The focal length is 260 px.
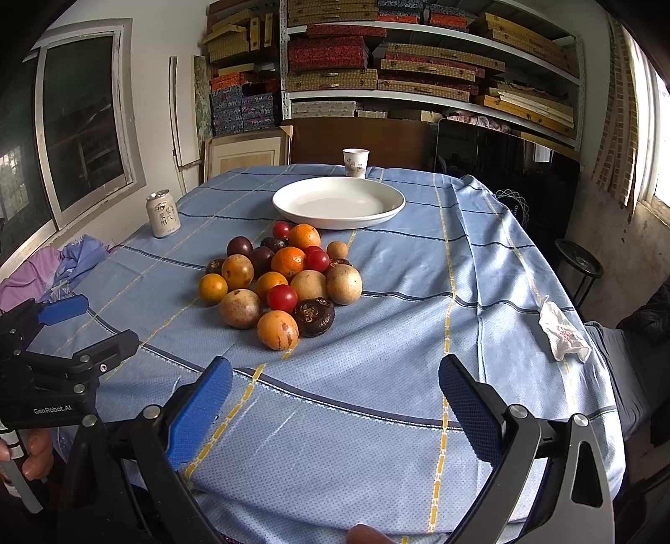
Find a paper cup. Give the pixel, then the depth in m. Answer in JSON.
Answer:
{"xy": [355, 162], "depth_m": 0.649}

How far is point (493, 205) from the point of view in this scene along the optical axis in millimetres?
547

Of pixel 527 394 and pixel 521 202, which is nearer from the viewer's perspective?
pixel 527 394

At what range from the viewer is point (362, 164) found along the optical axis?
656 mm

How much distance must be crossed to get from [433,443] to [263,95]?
190.7 centimetres

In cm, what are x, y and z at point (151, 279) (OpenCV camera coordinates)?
(-29.8, -0.9, 33.8)

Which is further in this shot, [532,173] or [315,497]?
[532,173]

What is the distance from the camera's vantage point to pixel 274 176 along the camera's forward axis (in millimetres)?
739

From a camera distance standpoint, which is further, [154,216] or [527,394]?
[154,216]

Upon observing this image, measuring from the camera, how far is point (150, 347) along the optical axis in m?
0.22

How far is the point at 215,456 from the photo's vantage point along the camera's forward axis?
0.459 feet

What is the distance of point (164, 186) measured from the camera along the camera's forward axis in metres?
1.30

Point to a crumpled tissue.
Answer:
(563, 332)

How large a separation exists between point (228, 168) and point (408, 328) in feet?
5.55

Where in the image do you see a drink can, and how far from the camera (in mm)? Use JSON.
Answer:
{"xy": [163, 213], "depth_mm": 425}

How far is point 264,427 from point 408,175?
74.4 centimetres

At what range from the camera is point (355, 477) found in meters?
0.14

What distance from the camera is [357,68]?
3.483ft

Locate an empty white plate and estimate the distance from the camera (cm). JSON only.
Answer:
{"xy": [338, 201], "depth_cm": 54.2}

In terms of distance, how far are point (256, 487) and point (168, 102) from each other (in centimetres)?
189.2

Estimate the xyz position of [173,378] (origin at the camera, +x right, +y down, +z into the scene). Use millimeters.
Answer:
(-149, 85, 191)
